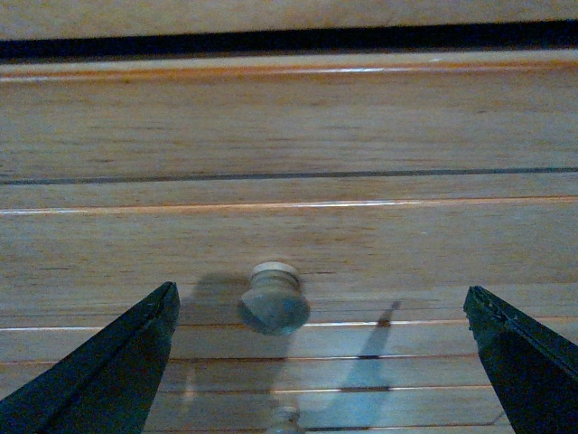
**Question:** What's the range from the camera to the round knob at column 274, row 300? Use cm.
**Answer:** 11.7 cm

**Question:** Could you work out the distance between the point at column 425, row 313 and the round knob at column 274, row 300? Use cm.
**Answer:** 7.0 cm

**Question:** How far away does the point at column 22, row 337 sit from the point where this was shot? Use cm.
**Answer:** 16.0 cm

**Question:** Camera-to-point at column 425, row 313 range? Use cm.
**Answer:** 14.8 cm

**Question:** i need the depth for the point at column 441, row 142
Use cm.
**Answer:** 9.2 cm

